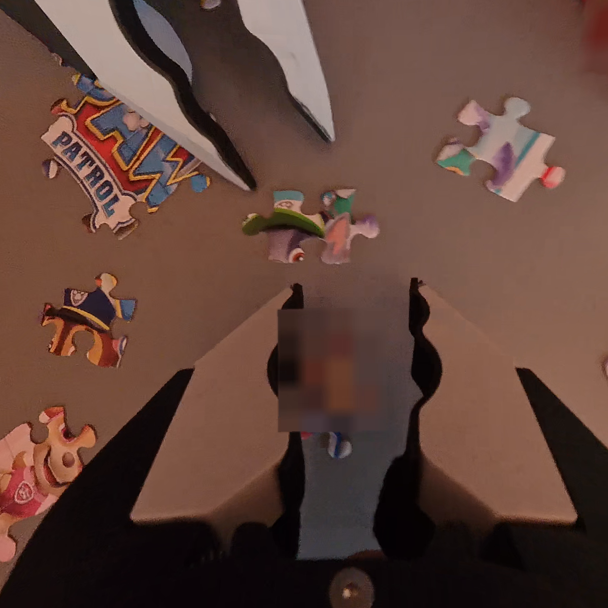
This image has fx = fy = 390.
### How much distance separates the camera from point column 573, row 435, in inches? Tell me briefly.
The camera sees point column 573, row 435 at a depth of 2.7 inches.

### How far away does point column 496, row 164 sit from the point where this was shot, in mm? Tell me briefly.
Point column 496, row 164 lies at roughly 160 millimeters from the camera.

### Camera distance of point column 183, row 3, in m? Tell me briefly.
In this image, the depth of point column 183, row 3 is roughly 0.221 meters.

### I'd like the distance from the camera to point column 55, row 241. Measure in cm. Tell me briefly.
The distance between the lens and point column 55, row 241 is 21.5 centimeters.

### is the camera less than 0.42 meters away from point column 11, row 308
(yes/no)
yes

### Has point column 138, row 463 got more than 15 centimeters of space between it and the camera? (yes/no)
no

